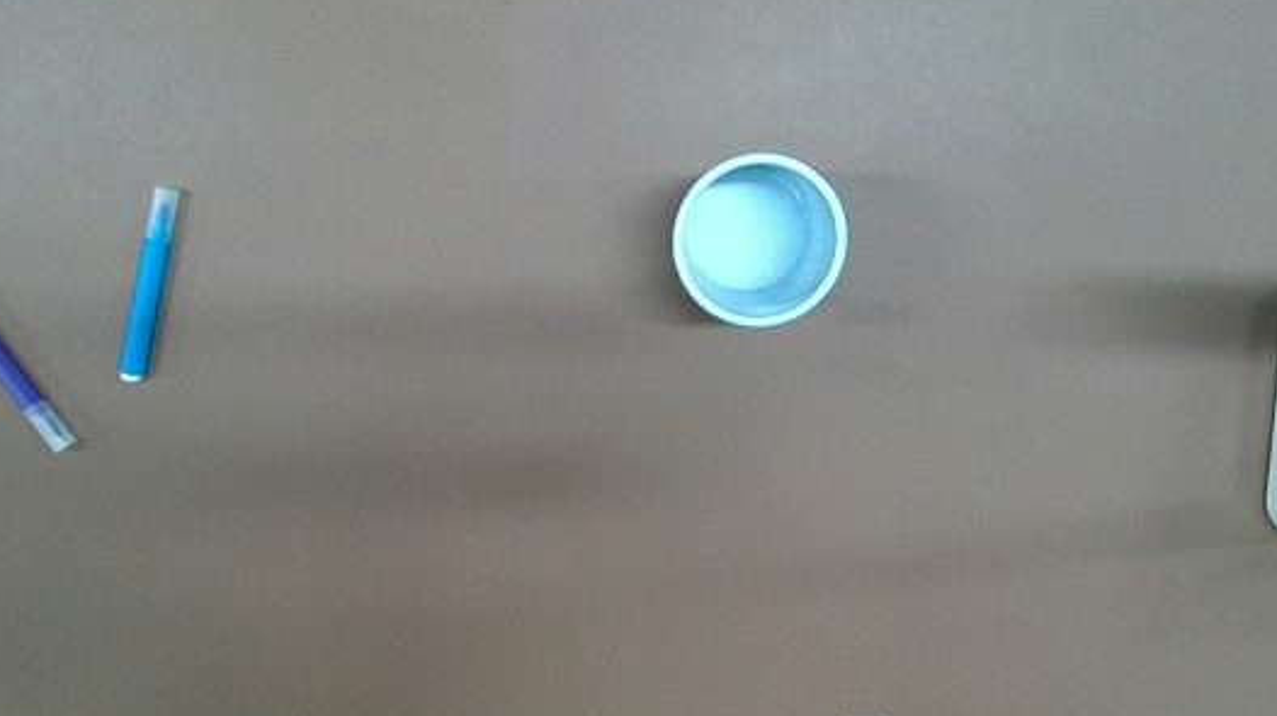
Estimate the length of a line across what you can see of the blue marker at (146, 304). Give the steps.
Physical size ≈ 13.2 cm
Opposite edges: (131, 383), (169, 187)
Size in pixels = √((169 − 131)² + (383 − 187)²) = 200 px
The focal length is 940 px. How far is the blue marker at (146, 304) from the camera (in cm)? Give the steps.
Distance = focal length × physical size / size in pixels = 940 × 13.2 / 200 = 62.0 cm
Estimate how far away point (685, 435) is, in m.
0.616
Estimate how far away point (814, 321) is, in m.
0.593
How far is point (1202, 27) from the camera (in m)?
0.538
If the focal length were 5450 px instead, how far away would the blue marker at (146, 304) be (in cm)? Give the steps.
Distance = focal length × physical size / size in pixels = 5450 × 13.2 / 200 = 359.7 cm
